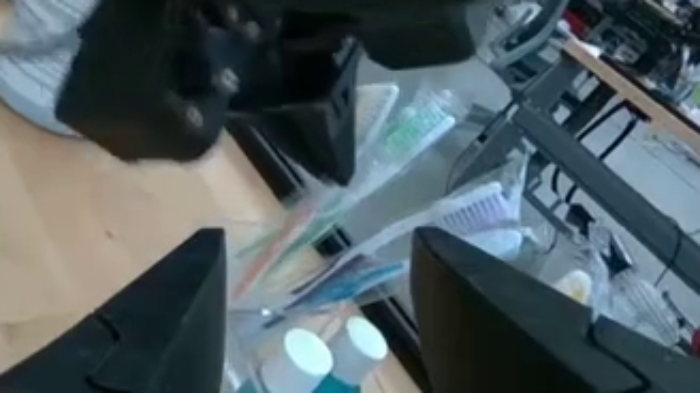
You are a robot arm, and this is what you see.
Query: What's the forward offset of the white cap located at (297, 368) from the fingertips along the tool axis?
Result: about 12.3cm
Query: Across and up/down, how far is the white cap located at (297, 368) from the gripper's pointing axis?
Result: right: 0.7cm and down: 12.2cm
